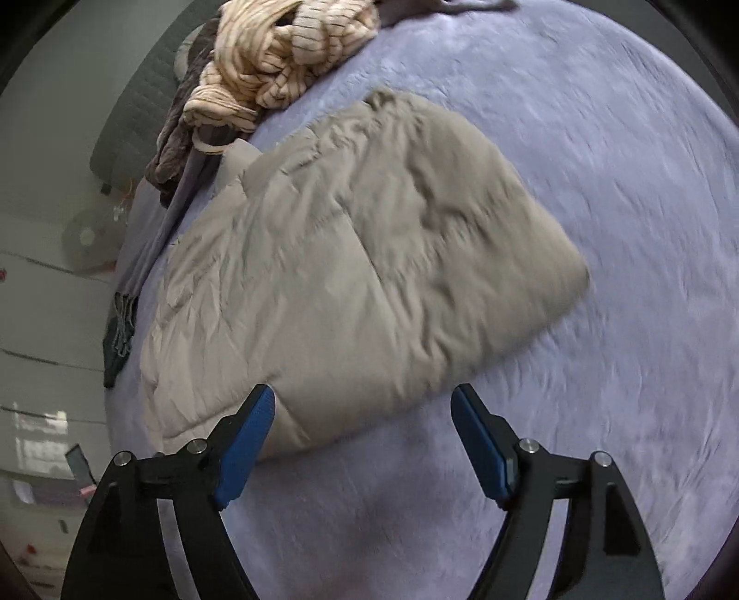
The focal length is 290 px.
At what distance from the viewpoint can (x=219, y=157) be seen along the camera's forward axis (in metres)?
0.499

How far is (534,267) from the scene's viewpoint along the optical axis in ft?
0.384

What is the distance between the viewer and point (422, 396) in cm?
13.8

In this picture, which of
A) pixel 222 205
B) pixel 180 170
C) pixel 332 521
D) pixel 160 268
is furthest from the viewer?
pixel 160 268

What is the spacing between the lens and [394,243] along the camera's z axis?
0.506 ft

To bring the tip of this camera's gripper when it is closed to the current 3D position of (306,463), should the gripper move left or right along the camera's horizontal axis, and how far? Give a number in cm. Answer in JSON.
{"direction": "left", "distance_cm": 4.1}

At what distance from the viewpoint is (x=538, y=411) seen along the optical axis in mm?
122

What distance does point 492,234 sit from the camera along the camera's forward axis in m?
0.131

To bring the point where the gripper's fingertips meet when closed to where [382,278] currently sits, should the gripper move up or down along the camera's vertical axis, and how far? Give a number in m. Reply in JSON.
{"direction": "up", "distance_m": 0.058}

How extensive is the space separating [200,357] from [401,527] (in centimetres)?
20.0

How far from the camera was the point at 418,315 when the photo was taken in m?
0.143

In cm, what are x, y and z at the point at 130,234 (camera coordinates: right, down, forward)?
(-99.8, -36.3, 90.4)

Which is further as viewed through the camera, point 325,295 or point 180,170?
point 180,170

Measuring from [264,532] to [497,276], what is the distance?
0.265m

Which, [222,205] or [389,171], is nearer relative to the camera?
[389,171]

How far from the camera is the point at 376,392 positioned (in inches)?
5.73

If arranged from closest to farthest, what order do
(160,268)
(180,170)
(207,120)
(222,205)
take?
(222,205) < (207,120) < (180,170) < (160,268)

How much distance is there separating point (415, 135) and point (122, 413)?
0.940 meters

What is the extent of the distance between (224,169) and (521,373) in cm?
35.2

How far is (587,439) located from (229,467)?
157 millimetres

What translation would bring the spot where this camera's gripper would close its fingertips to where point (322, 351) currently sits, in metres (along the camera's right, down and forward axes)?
(-0.023, -0.018, 0.029)

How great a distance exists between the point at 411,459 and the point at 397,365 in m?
0.058

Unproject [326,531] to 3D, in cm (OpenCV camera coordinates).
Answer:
(-2.5, 15.0, 16.2)

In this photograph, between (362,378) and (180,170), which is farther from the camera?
(180,170)

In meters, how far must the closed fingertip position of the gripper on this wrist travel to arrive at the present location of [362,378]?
0.021

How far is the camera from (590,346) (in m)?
0.113

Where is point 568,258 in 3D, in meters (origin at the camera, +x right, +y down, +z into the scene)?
(0.098, -0.028, 0.108)
